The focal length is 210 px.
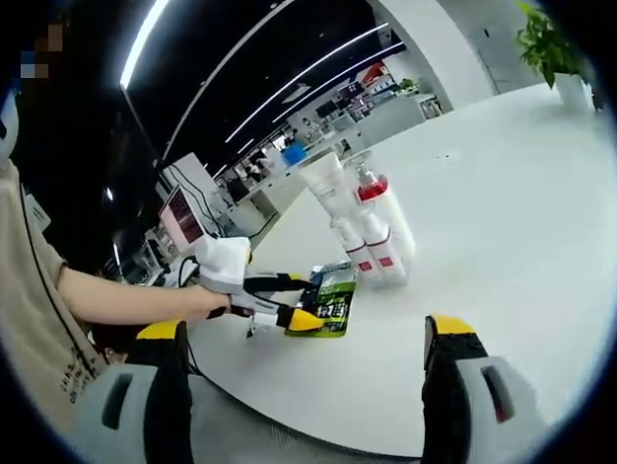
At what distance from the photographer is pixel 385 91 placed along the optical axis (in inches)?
152.58

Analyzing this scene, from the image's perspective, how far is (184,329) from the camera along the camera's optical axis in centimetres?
9.5

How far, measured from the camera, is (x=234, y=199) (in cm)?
361.2

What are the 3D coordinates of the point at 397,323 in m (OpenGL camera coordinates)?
(0.106, -0.108, -0.212)

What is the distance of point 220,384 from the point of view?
0.274 meters

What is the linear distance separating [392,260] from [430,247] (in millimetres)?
90

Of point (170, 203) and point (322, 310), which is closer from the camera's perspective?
point (322, 310)

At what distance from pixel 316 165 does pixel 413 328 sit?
0.230 meters

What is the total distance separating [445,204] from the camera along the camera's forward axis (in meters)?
0.315

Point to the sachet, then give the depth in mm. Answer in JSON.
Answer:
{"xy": [333, 294], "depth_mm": 319}

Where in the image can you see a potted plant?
(553, 42)

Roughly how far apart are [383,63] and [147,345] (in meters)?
5.884

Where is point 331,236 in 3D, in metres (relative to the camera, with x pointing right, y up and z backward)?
(0.055, -0.011, -0.490)

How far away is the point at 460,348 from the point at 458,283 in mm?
173

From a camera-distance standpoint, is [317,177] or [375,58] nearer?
[317,177]

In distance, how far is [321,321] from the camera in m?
0.280

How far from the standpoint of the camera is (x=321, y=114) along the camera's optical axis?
4.595 m

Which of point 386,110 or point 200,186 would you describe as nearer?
point 386,110

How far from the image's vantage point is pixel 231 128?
446.8 centimetres
